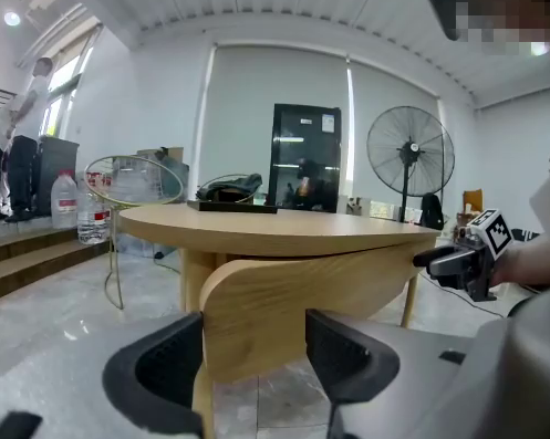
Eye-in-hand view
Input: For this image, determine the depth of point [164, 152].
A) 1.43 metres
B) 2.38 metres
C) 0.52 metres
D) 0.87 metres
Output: A
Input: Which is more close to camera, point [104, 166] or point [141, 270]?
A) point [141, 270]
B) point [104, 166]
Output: A
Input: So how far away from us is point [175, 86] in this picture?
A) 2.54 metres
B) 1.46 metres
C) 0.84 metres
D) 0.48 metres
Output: B
